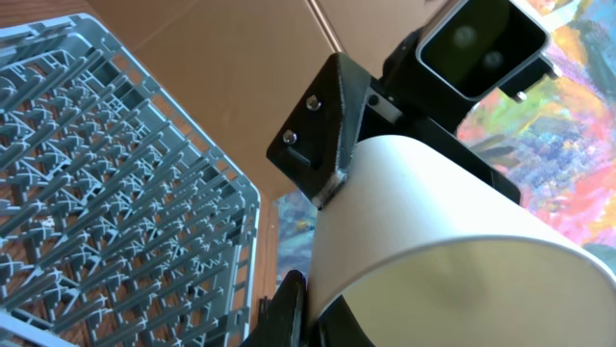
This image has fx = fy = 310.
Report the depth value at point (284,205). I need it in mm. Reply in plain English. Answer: In camera coordinates, point (284,205) has a depth of 1120mm.
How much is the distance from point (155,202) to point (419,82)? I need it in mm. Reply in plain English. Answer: Point (419,82) lies at a distance from point (155,202) of about 512mm.
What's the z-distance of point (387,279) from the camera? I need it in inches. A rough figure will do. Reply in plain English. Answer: Seen from the camera, point (387,279) lies at a depth of 5in.
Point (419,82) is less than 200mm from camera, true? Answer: yes
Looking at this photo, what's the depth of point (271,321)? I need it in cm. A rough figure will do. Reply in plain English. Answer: The z-distance from the camera to point (271,321) is 6cm.
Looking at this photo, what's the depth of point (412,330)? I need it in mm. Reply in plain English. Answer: Seen from the camera, point (412,330) lies at a depth of 109mm.
